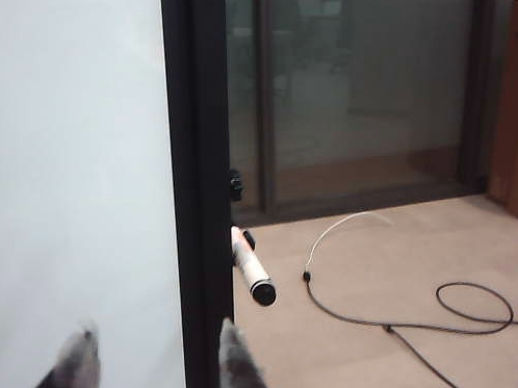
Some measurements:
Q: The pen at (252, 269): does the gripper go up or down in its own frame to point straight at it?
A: It's down in the gripper's frame.
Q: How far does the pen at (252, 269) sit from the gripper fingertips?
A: I'd put it at 22.5 cm.
